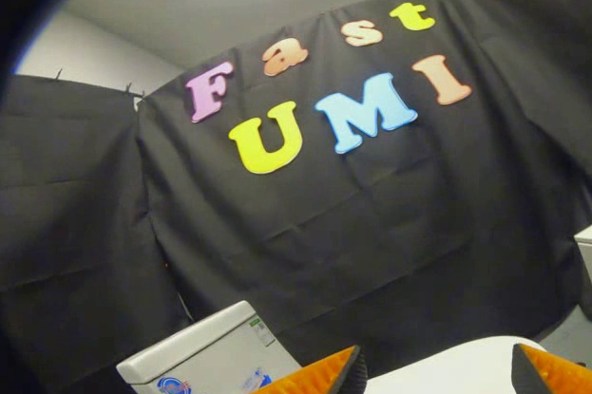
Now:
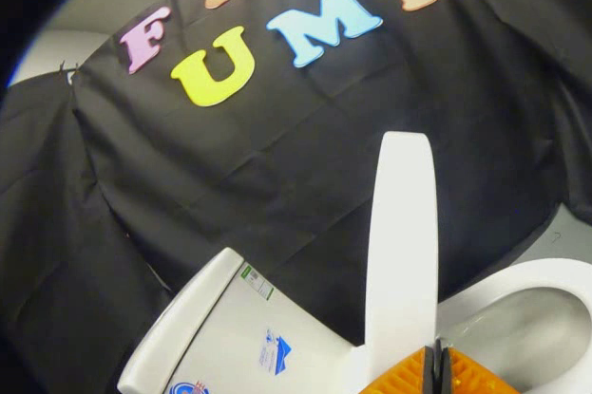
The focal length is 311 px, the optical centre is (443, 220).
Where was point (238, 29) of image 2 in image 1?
[290, 104]
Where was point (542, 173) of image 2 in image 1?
[560, 274]
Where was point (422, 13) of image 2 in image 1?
[455, 108]
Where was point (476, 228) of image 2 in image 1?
[487, 322]
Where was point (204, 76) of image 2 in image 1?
[257, 144]
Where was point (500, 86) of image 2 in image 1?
[525, 186]
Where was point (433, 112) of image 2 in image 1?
[456, 210]
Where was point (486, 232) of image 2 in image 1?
[495, 327]
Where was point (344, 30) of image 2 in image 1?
[382, 122]
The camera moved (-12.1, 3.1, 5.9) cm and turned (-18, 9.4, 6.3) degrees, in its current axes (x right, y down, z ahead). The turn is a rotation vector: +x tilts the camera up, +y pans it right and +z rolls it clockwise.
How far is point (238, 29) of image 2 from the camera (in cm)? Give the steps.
Same point in image 1: (290, 104)
Lens distortion: too large to triangulate
Depth by eye ≈ 71.3 cm
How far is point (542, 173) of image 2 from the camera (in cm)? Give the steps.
Same point in image 1: (560, 274)
Lens distortion: too large to triangulate
Depth by eye ≈ 119.6 cm
